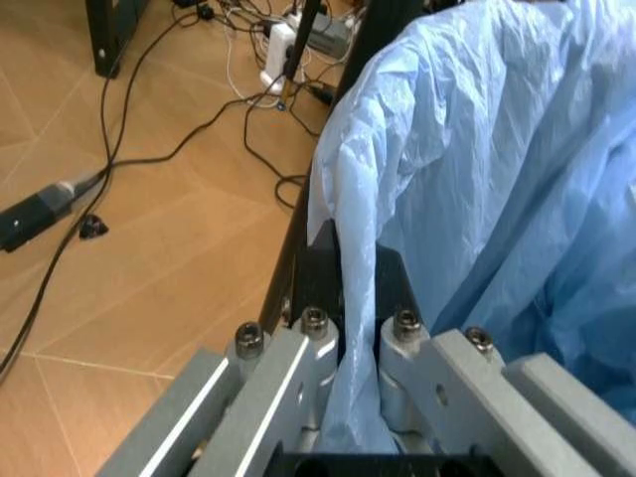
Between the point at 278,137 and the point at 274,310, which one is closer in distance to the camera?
the point at 274,310

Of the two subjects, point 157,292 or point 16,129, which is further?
point 16,129

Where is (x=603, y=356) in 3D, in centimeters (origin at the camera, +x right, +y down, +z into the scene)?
(12.3, 3.7, 13.8)

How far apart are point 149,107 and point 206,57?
1.027 feet

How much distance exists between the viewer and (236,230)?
820 mm

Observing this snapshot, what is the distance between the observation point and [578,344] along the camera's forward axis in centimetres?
14.2

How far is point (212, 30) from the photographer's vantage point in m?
1.259

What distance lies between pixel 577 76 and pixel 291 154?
0.935m

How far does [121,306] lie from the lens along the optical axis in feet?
2.093

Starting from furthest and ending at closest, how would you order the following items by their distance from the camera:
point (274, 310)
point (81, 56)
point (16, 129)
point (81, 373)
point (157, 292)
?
point (81, 56) > point (16, 129) > point (157, 292) > point (81, 373) > point (274, 310)

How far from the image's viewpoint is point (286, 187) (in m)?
0.953

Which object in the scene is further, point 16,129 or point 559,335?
point 16,129

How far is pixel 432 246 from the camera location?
15.0 cm

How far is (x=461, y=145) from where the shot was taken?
0.427 ft

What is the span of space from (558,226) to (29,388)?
72.5 centimetres

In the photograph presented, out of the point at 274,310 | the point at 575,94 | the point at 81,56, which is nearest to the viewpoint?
the point at 575,94

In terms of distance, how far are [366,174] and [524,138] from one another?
0.088 meters

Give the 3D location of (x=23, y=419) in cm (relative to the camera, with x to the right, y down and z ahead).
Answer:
(-46.6, 21.1, 50.7)

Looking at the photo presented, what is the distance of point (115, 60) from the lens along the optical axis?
935 millimetres

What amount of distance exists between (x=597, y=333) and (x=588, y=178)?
0.050m

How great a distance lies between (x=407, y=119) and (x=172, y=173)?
2.779 ft

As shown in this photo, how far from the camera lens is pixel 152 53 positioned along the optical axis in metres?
1.075

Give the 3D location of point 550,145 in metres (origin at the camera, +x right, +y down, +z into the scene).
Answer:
(0.104, -0.032, 0.143)
